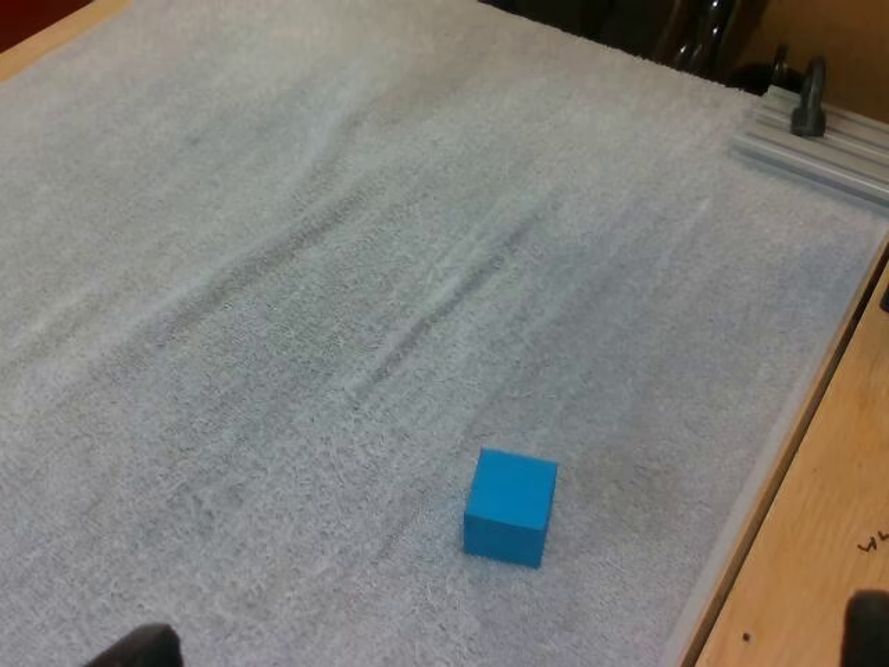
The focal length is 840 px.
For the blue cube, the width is 3 cm.
